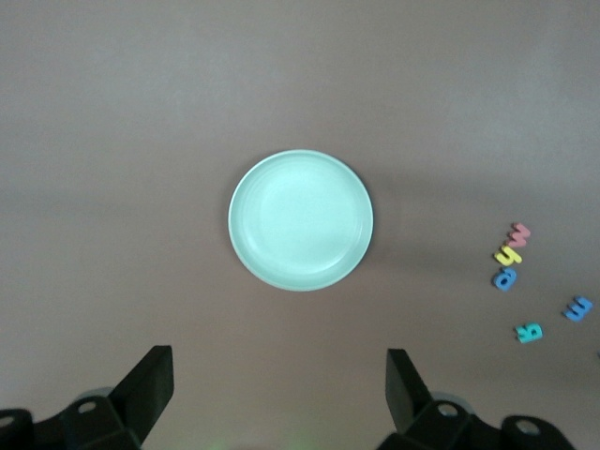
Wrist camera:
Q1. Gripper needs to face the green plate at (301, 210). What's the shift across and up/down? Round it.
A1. 1 centimetre right and 6 centimetres up

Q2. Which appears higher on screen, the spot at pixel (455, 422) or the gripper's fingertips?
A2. the gripper's fingertips

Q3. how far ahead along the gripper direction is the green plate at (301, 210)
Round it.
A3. roughly 36 centimetres

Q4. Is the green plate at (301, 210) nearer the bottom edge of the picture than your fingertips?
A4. no

